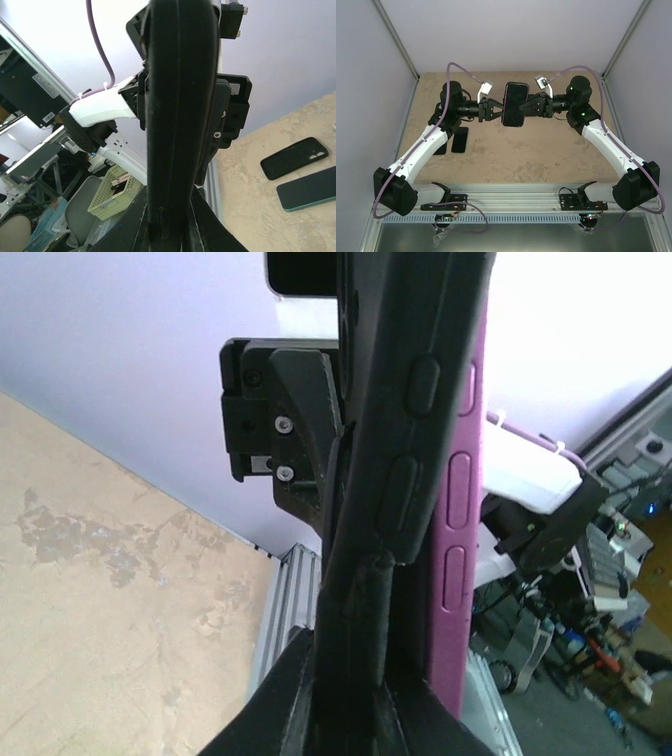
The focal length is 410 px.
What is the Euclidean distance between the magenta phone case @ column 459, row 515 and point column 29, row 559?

~20.9 inches

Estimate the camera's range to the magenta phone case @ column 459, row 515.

~2.7 inches

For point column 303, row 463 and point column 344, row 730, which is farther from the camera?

point column 303, row 463

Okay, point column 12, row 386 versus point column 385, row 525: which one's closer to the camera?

point column 385, row 525

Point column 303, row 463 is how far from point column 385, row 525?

~4.2 inches

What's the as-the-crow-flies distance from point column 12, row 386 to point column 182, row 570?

~17.0 inches

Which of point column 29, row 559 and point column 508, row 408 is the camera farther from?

point column 508, row 408

